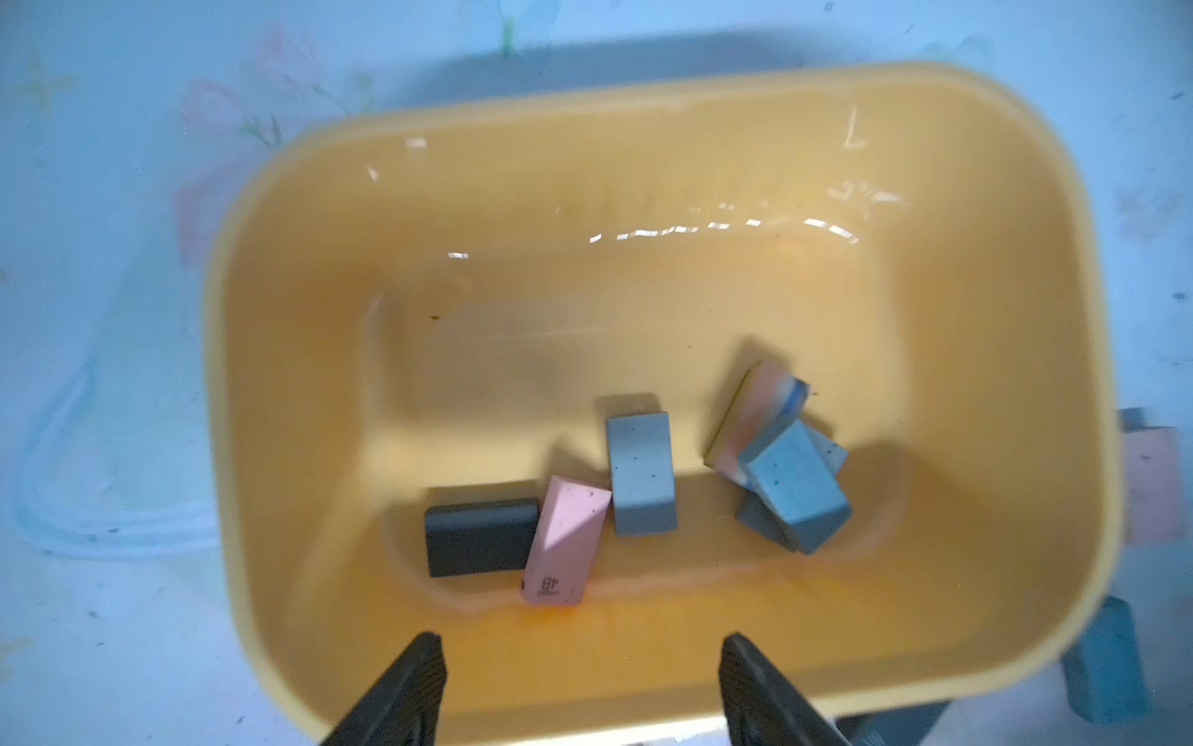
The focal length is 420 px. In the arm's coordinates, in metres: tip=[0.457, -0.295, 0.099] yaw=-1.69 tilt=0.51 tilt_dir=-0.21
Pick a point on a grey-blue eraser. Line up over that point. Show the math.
Grey-blue eraser: at (640, 433)
Spot straight below the gripper: (578, 541)
Offset right in the picture ~ 0.024 m
Offset up in the picture ~ 0.037 m
Picture right, in the arm's axes = (cos(yaw), sin(yaw)) = (cos(-1.69), sin(-1.69)) = (-0.119, -0.993)
Picture up, in the arm's axes = (-sin(yaw), cos(yaw)) = (0.993, -0.119)
Move = offset right * picture right + offset up * picture up = 0.024 * (-0.119, -0.993) + 0.037 * (0.993, -0.119) = (0.034, -0.028) m
Goal = tip + move = (0.457, -0.295) + (0.034, -0.028) = (0.491, -0.323) m
Distance to move = sqrt(0.034**2 + (-0.028)**2) = 0.044 m
Lined up before the move (within 0.02 m)? 0.044 >= 0.02, so no
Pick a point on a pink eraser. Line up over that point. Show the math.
Pink eraser: at (569, 519)
Spot straight below the gripper: (578, 541)
Offset right in the picture ~ -0.003 m
Offset up in the picture ~ 0.008 m
Picture right, in the arm's axes = (cos(yaw), sin(yaw)) = (cos(-1.69), sin(-1.69)) = (-0.119, -0.993)
Picture up, in the arm's axes = (-sin(yaw), cos(yaw)) = (0.993, -0.119)
Move = offset right * picture right + offset up * picture up = -0.003 * (-0.119, -0.993) + 0.008 * (0.993, -0.119) = (0.008, 0.002) m
Goal = tip + move = (0.457, -0.295) + (0.008, 0.002) = (0.465, -0.293) m
Distance to move = sqrt(0.008**2 + 0.002**2) = 0.008 m
Lined up before the move (within 0.02 m)? 0.008 < 0.02, so yes
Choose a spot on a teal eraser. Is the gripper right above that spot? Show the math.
Teal eraser: at (785, 467)
Spot straight below the gripper: (578, 541)
Offset right in the picture ~ 0.073 m
Offset up in the picture ~ 0.026 m
Picture right, in the arm's axes = (cos(yaw), sin(yaw)) = (cos(-1.69), sin(-1.69)) = (-0.119, -0.993)
Picture up, in the arm's axes = (-sin(yaw), cos(yaw)) = (0.993, -0.119)
Move = offset right * picture right + offset up * picture up = 0.073 * (-0.119, -0.993) + 0.026 * (0.993, -0.119) = (0.017, -0.076) m
Goal = tip + move = (0.457, -0.295) + (0.017, -0.076) = (0.474, -0.371) m
Distance to move = sqrt(0.017**2 + (-0.076)**2) = 0.078 m
Lined up (within 0.02 m)? 0.078 >= 0.02, so no
